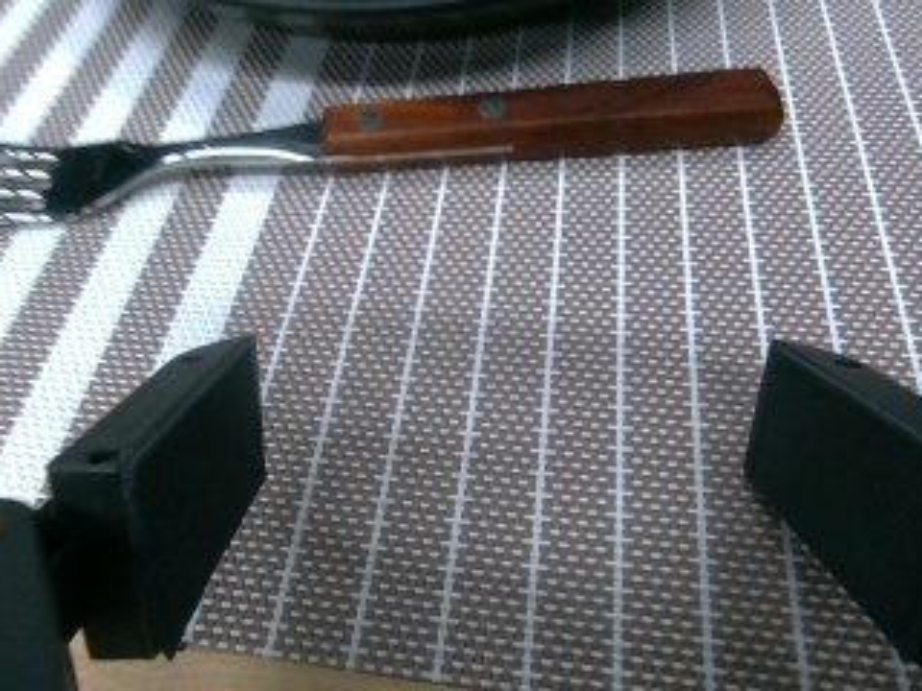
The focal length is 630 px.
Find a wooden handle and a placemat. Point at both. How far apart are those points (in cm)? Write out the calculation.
Wooden handle: at (704, 107), depth ~ 13.2 cm
Placemat: at (508, 534), depth ~ 10.0 cm
Offset across the image ~ 9.2 cm
Depth offset = 13.2 - 10.0 = 3.2 cm
Distance = sqrt(offset across the image**2 + depth offset**2) = sqrt(9.2**2 + 3.2**2) = 9.7 cm
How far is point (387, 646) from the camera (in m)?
0.09
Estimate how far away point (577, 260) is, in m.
0.12
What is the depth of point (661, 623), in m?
0.09
